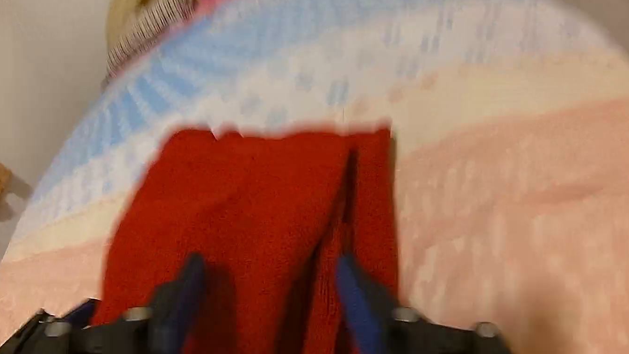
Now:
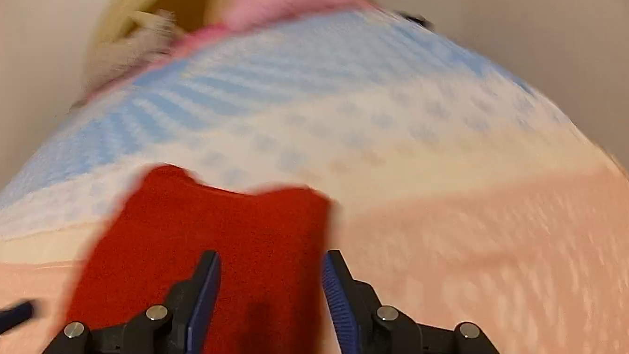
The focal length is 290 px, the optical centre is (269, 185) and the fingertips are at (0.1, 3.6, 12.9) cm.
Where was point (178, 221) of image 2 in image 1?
[204, 185]
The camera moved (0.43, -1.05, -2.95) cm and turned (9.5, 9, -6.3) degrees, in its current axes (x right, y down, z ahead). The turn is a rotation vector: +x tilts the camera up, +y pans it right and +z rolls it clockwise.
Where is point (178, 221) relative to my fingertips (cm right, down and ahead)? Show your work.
In image 1: (204, 185)
Lens distortion: too large to triangulate
Depth by eye ≈ 22.9 cm
Right of the camera ≈ -7.5 cm
Down from the camera ≈ 3.0 cm
From the fingertips = (right, down, depth) − fingertips = (-7.5, 3.0, 22.9) − (0.1, 3.6, 12.9) = (-7.6, -0.6, 10.0) cm
If I closed now, would that point be between the fingertips? no
